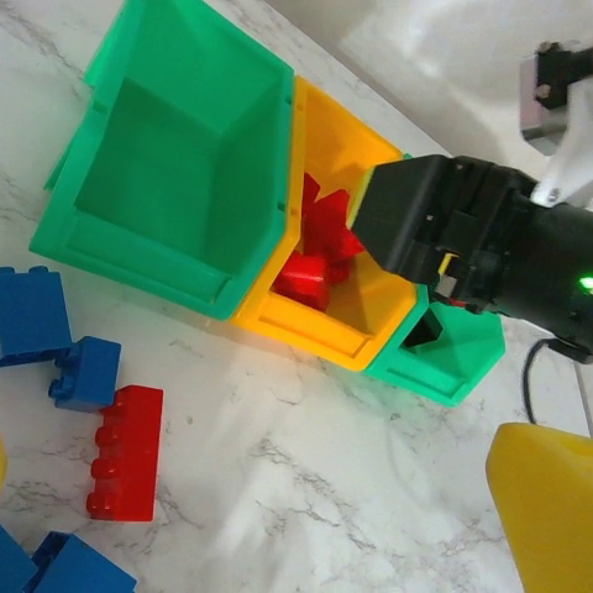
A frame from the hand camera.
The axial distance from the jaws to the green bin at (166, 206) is twenty-five centimetres.
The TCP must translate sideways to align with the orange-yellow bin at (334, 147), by seven centimetres to the right.
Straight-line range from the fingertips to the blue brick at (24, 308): seventeen centimetres.
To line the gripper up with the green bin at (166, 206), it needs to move six centimetres to the left.
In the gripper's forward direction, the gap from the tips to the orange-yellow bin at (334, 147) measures thirty-three centimetres.
